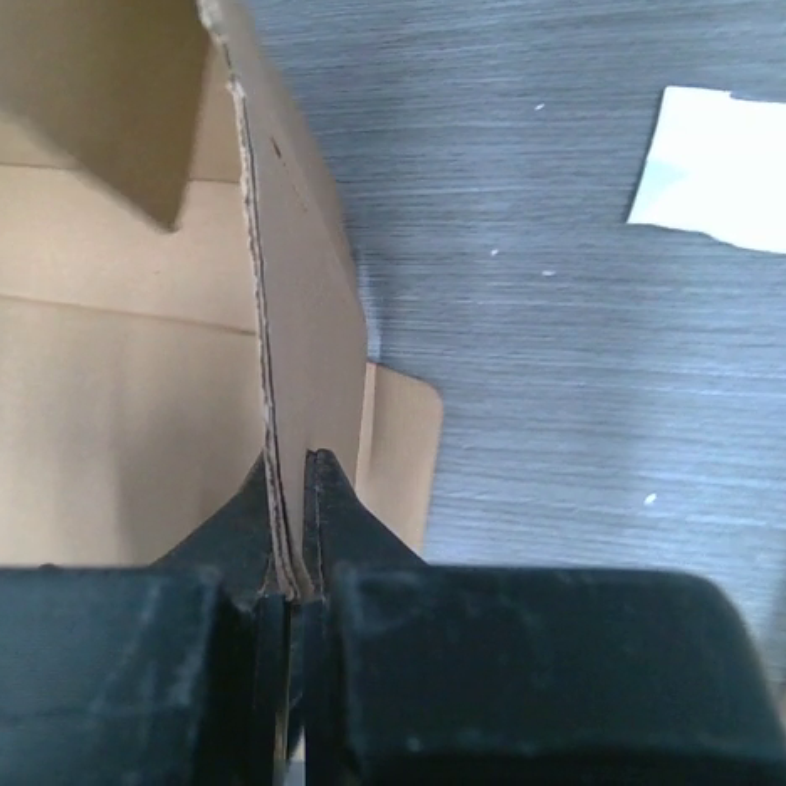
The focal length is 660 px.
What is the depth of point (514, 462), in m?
0.250
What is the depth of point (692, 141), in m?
0.232
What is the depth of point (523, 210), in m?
0.250
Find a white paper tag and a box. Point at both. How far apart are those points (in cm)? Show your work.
White paper tag: pixel (748, 173), depth ≈ 22.6 cm
Box: pixel (64, 289), depth ≈ 28.1 cm
Offset across the image ≈ 26.0 cm
Depth offset = 28.1 − 22.6 = 5.5 cm
Total distance = √(offset across the image² + depth offset²) = √(26.0² + 5.5²) = 26.6 cm
